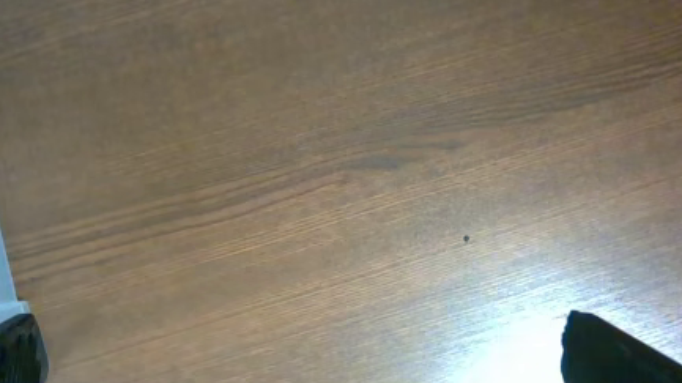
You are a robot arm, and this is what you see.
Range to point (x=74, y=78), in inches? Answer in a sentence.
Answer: The estimated depth of point (x=74, y=78) from the camera is 15.1in.
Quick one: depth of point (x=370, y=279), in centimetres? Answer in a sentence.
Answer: Along the camera's viewing axis, point (x=370, y=279) is 40.8cm out.
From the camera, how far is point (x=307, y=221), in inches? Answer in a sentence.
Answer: The estimated depth of point (x=307, y=221) from the camera is 15.9in.
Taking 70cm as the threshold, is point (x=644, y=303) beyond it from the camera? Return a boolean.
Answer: False
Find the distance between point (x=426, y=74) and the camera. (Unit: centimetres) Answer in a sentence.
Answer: The distance between the lens and point (x=426, y=74) is 41.8cm.
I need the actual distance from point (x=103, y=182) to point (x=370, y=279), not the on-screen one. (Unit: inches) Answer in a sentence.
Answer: The direct distance between point (x=103, y=182) and point (x=370, y=279) works out to 8.8in.
